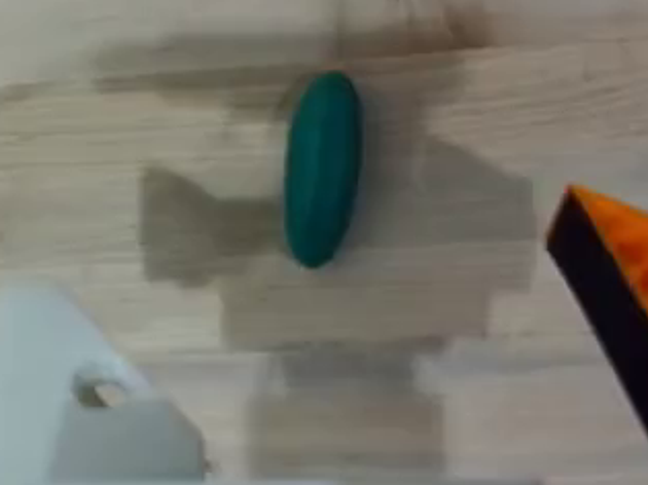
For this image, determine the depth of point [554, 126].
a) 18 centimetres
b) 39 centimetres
b) 39 centimetres
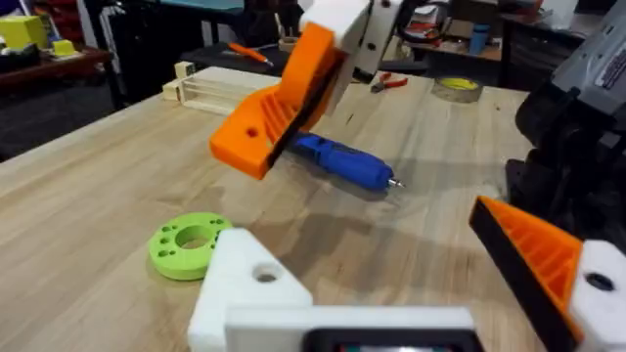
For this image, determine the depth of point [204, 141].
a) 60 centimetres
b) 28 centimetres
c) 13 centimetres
a) 60 centimetres
